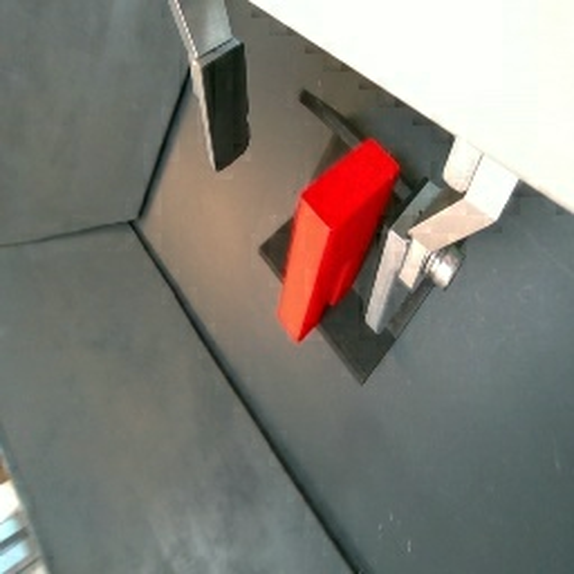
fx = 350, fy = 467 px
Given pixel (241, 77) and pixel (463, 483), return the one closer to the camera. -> pixel (241, 77)
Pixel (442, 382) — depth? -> approx. 11 in
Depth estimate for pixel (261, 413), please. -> approx. 14 in
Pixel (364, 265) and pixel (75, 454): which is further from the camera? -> pixel (75, 454)
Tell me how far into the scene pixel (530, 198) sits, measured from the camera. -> approx. 9 in
